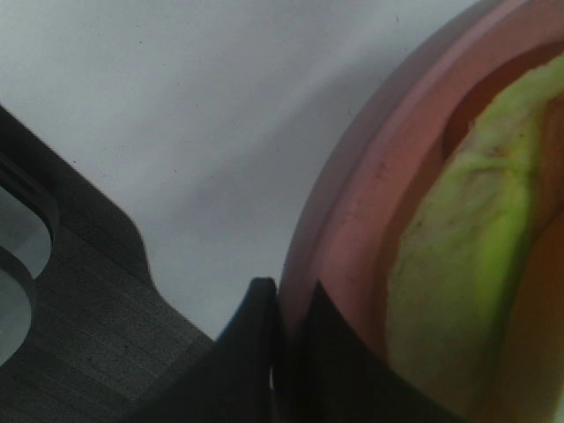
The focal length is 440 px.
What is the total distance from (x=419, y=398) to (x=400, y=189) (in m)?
0.068

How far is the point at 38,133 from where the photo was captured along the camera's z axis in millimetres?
228

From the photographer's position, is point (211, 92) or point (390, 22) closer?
point (211, 92)

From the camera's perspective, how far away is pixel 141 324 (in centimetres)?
115.1

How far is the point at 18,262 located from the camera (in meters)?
0.495

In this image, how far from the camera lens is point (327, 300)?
10.1 cm

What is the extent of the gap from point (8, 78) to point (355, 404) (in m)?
0.227

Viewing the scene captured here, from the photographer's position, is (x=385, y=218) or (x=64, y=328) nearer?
(x=385, y=218)

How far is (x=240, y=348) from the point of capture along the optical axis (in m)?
0.081

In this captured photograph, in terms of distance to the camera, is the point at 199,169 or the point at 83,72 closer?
the point at 83,72

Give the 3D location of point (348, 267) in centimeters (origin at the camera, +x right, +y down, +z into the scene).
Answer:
(1.9, 2.1, 12.7)

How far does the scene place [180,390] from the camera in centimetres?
6.7

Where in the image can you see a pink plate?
(370, 203)

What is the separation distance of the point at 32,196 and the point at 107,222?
0.277 metres

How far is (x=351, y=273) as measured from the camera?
0.127 m

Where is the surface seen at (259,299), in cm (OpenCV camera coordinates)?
(-0.5, 2.4, 10.0)

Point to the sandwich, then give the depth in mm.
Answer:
(467,265), 133 mm

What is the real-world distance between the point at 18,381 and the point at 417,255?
125.9cm

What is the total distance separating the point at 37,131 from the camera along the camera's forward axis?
8.95 inches
